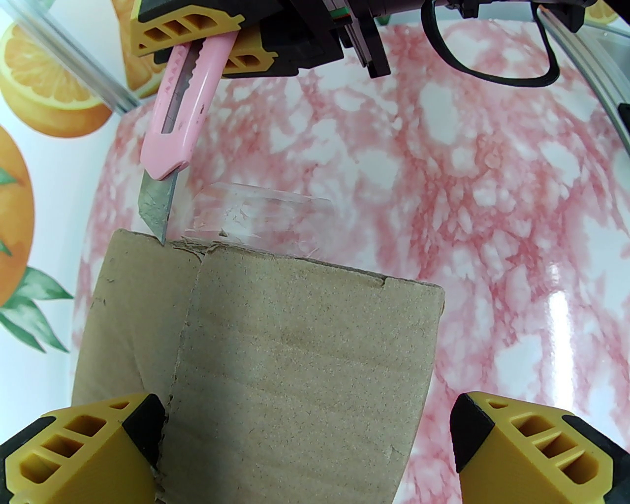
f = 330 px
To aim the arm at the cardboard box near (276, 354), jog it 0.3 cm left and 1.9 cm up.
